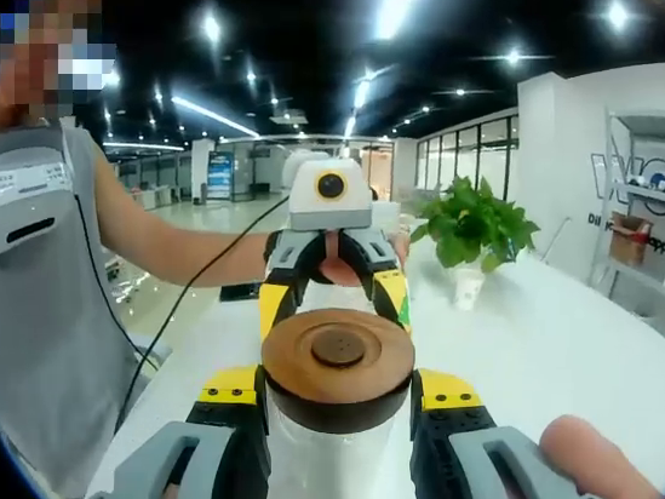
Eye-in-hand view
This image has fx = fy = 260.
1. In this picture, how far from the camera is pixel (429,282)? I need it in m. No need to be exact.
0.7
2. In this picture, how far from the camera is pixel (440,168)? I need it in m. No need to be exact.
5.3
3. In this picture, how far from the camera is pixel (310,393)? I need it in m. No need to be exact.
0.1
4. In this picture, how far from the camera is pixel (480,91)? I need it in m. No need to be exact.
3.0
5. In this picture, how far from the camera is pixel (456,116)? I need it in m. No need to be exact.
4.4
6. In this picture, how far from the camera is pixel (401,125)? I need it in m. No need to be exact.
5.1
